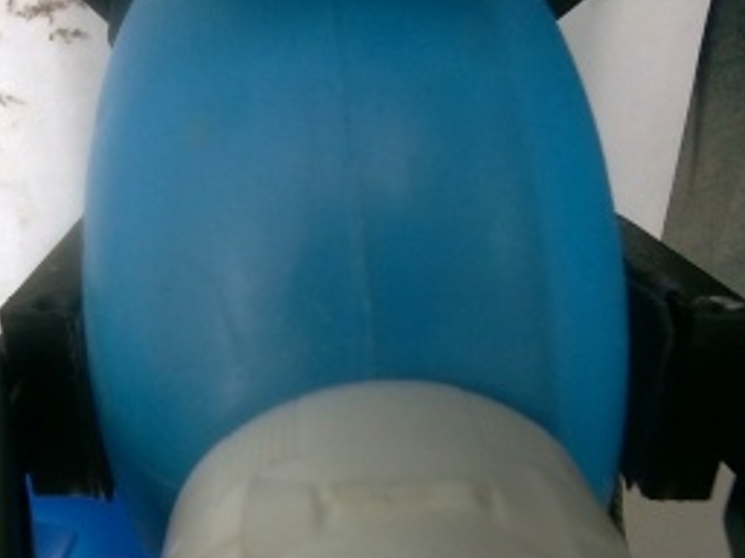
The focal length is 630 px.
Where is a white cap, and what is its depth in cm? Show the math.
Pixel: (385, 472)
Opposite edges: (193, 473), (577, 473)
Size in the image = 577 - 193 = 384 px
Real size ≈ 3.4 cm
Distance from the camera = focal length * real size / size in the image = 630 * 3.4 / 384 = 5.6 cm
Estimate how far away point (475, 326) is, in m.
0.063
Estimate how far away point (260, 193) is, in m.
0.064
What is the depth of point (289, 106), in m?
0.065
